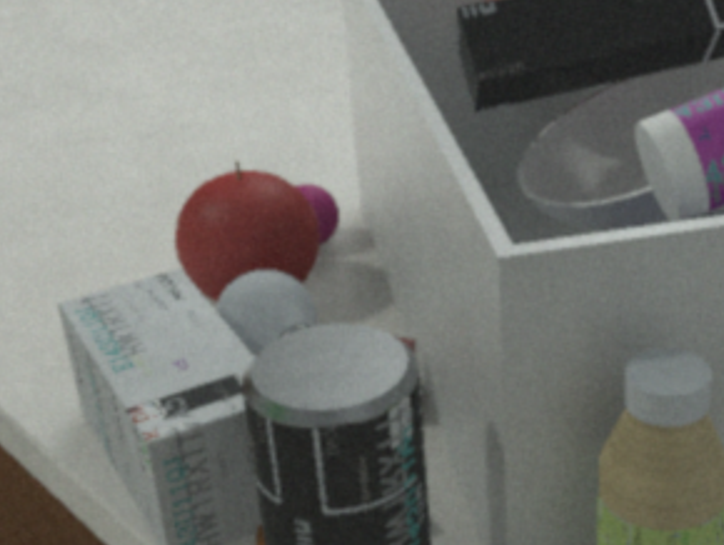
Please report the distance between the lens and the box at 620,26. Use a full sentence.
The box at 620,26 sits 27.6in from the camera.
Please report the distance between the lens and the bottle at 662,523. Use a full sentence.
The bottle at 662,523 sits 18.3in from the camera.
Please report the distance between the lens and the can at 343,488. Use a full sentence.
The can at 343,488 sits 19.0in from the camera.
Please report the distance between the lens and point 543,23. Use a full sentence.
Point 543,23 sits 27.7in from the camera.
